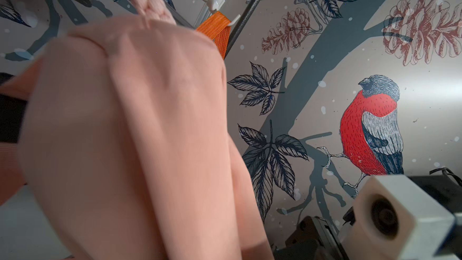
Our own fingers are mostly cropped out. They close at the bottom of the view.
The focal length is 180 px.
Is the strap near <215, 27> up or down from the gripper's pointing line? up
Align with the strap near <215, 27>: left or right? left
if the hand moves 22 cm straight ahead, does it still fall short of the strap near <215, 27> yes
